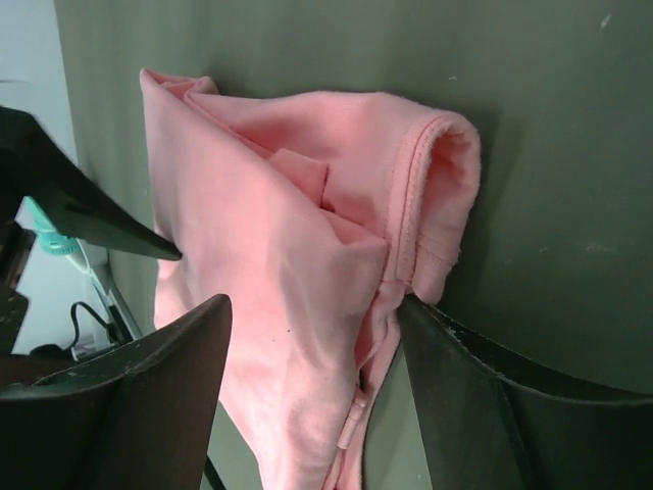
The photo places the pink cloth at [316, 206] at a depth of 13.7 centimetres.
